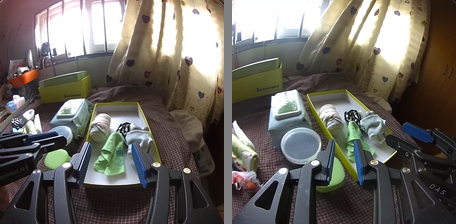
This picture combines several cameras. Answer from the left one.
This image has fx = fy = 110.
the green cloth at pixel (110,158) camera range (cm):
21
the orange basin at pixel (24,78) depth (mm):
534
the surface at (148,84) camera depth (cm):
63
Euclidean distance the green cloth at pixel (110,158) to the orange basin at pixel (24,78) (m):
0.78
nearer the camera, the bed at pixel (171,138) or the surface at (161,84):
bed at pixel (171,138)
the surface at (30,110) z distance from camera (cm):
37
